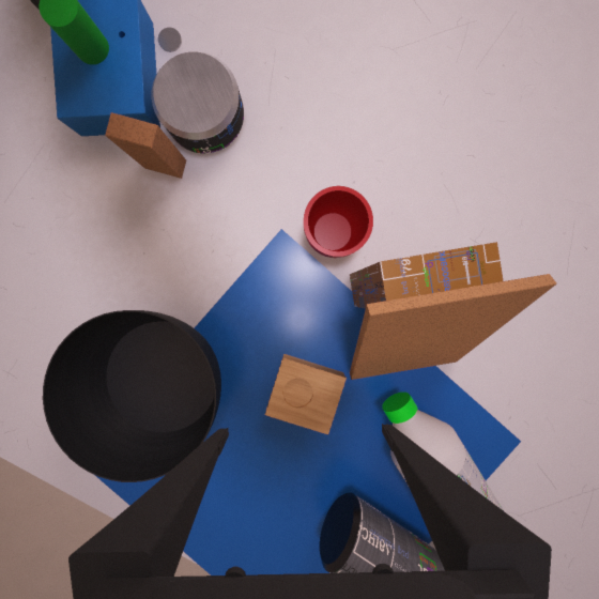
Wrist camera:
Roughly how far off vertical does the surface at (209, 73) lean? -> About 90°
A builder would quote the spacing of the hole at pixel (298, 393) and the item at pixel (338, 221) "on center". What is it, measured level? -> About 17.2 centimeters
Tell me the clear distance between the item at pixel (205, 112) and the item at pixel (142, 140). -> About 1.0 centimeters
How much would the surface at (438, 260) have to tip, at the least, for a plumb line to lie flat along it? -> About 90°
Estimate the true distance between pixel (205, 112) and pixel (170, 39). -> About 11.6 centimeters
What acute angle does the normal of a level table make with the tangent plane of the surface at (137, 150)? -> About 0°
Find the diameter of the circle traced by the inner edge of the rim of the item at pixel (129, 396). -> About 14.9 centimeters
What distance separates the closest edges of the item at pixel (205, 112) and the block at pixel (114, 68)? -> About 0.7 centimeters
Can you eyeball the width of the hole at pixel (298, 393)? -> About 3.1 centimeters
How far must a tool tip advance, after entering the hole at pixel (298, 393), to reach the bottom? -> About 0.4 centimeters
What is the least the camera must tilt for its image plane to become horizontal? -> About 1°
